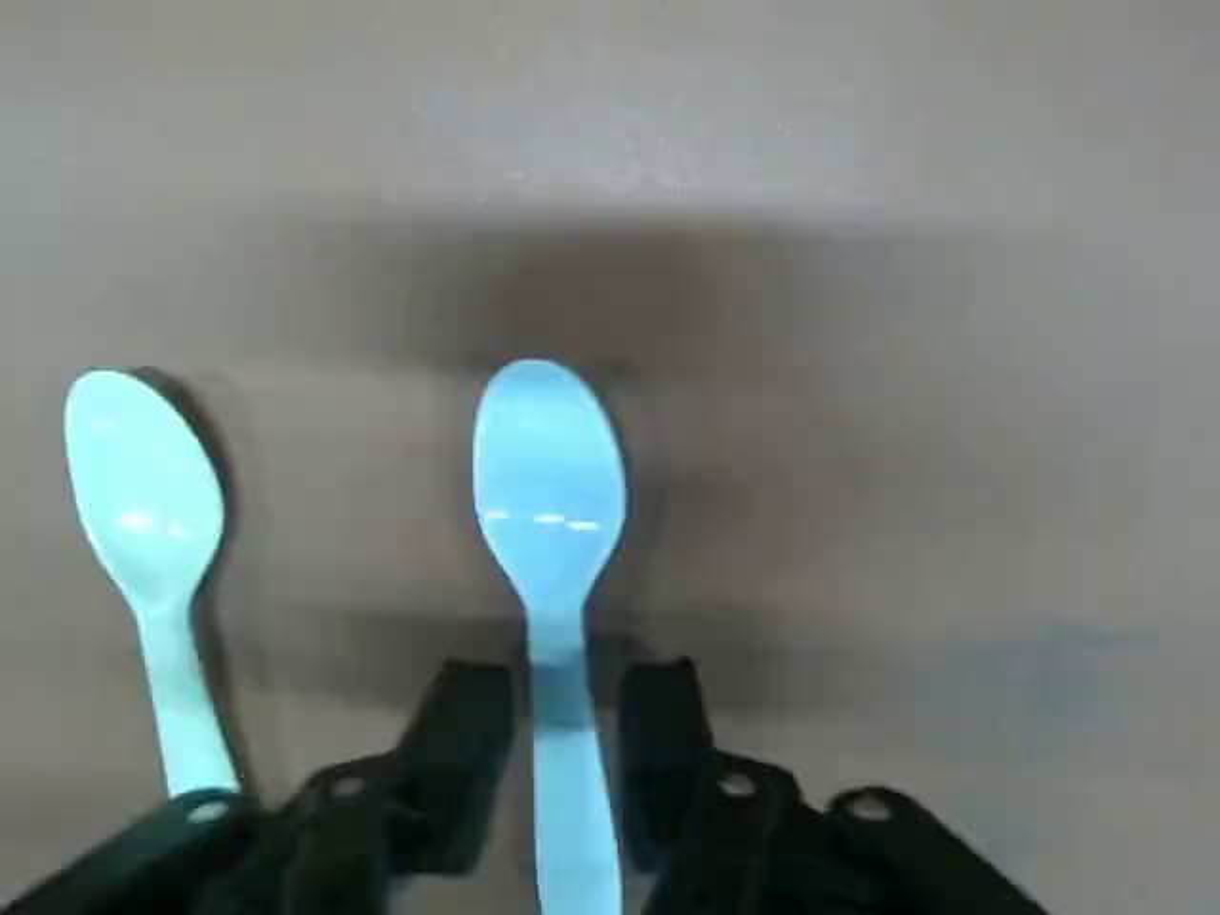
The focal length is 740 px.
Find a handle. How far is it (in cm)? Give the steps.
Location: (197, 761)
Edges: (152, 709), (208, 695)
Size in pixels = sqrt((208 - 152)^2 + (709 - 695)^2) = 58 px
Real size ≈ 1.4 cm
Distance = focal length * real size / size in pixels = 740 * 1.4 / 58 = 17.9 cm
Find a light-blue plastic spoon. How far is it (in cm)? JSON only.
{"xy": [145, 487], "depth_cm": 16.2}
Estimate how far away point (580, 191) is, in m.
0.145
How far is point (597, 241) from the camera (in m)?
0.147
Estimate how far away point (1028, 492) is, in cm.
15.8
